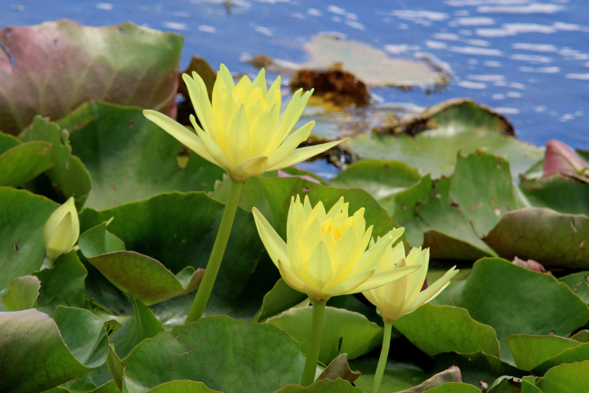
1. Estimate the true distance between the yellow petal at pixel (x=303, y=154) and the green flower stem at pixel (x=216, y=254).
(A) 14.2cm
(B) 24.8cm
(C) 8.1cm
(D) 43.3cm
C
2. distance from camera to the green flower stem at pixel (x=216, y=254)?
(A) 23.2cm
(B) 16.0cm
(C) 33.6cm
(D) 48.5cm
D
